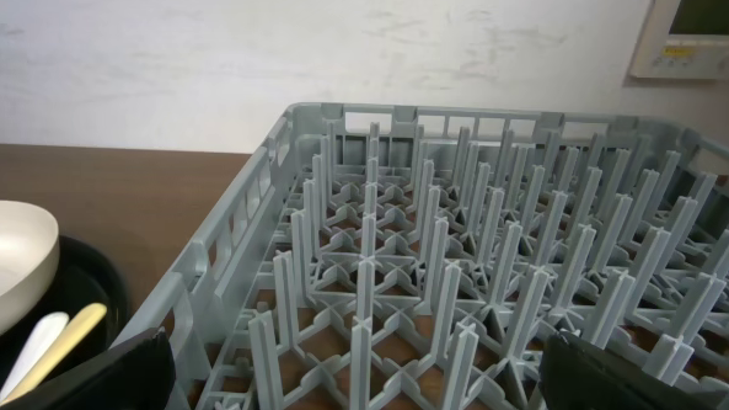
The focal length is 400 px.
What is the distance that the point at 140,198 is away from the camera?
1.477 ft

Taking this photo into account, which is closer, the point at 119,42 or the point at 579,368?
the point at 579,368

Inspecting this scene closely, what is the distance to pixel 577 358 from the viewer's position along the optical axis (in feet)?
0.269

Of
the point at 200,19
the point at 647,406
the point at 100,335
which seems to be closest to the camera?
the point at 647,406

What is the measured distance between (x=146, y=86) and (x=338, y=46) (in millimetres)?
293

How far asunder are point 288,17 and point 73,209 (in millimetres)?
350

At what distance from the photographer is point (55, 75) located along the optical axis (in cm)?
58.0

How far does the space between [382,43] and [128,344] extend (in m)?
0.528

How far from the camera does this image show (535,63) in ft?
1.805

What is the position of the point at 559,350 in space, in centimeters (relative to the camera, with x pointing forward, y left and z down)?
(8.9, -4.4, 3.2)

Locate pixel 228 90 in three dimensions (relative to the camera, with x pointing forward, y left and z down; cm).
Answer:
(58.2, 20.1, -16.8)

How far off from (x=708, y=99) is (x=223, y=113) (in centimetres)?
70.6

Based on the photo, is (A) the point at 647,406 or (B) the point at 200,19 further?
(B) the point at 200,19

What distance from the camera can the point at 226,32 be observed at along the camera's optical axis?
54.0 cm

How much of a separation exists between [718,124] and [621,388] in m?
0.728

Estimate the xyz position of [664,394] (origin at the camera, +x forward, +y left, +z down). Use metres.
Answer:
(0.064, -0.048, 0.030)

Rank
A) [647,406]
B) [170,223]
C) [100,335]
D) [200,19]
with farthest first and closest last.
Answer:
[200,19] > [170,223] > [100,335] > [647,406]

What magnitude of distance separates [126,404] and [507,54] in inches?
22.86

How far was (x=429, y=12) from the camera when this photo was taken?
51.9 centimetres

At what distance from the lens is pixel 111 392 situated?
0.071 m

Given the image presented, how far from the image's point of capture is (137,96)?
0.591 meters

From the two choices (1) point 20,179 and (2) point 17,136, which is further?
(2) point 17,136

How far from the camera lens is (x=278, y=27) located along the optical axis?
1.754 feet
